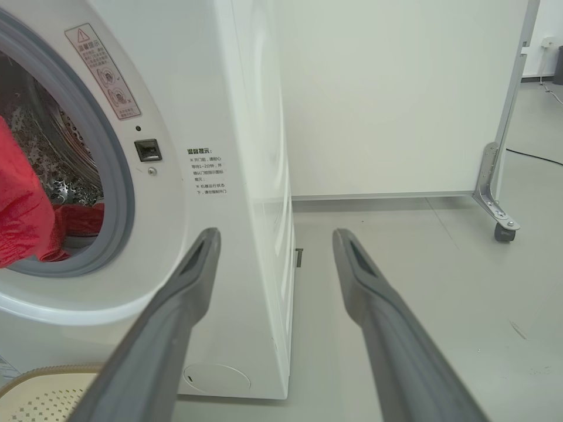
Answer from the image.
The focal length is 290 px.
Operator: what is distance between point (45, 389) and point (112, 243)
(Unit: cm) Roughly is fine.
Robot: 32 centimetres
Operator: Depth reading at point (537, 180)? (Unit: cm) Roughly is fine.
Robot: 108 centimetres
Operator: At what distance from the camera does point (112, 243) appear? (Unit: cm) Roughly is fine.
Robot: 32 centimetres
